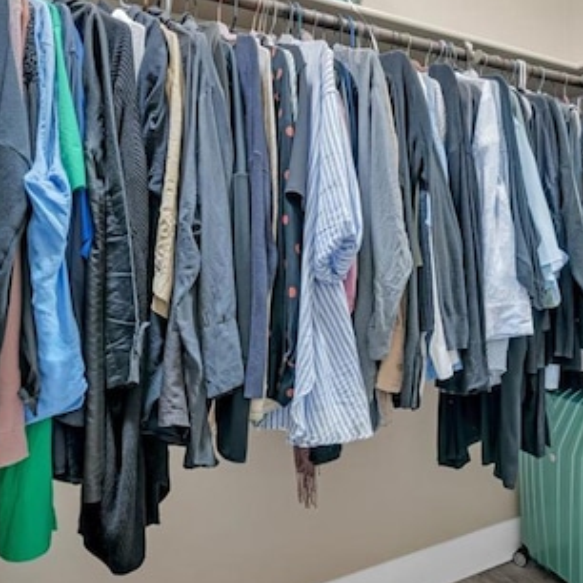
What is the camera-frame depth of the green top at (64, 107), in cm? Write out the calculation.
Edges: (50, 2), (77, 189)
Physical span across the line of sight ≈ 30.9 cm
Span in the image = √((77 − 50)² + (189 − 2)²) = 189 px
Focal length ≈ 560 px
Distance from the camera = focal length × physical span ÷ span in the image = 560 × 30.9 ÷ 189 = 91.6 cm
